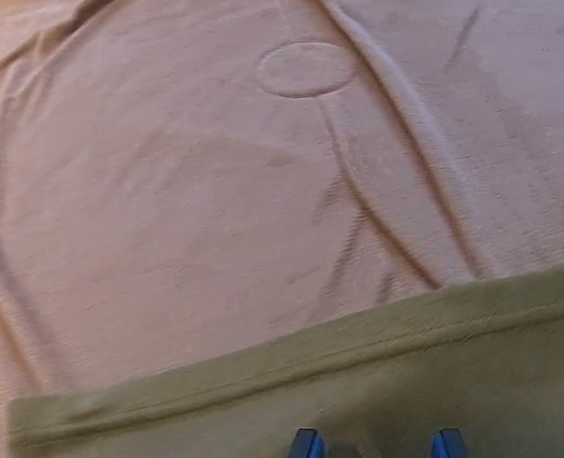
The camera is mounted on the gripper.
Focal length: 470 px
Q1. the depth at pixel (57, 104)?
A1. ~26.6 cm

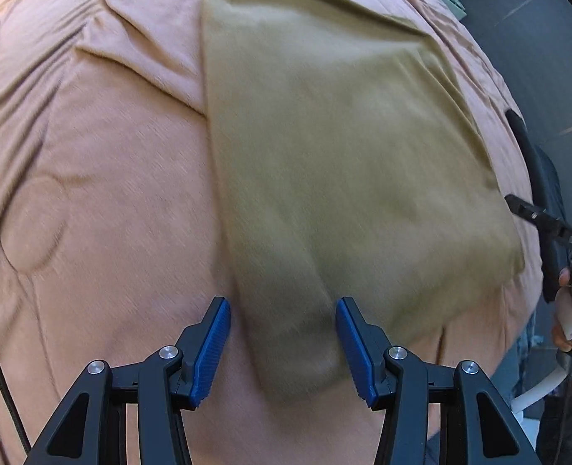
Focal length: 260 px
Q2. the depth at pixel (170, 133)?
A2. ~11.9 cm

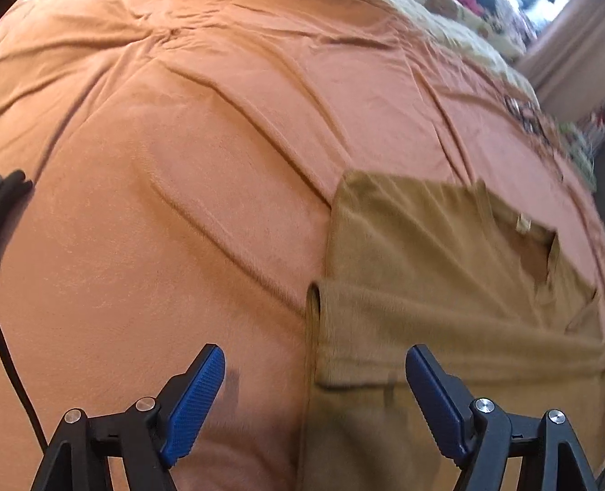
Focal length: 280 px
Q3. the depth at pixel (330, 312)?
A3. ~14.7 cm

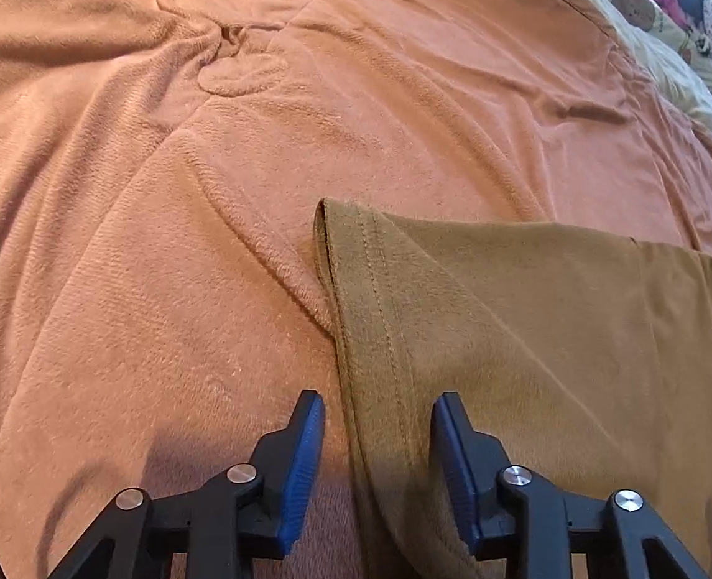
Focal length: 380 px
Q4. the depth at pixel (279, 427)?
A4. ~10.4 cm

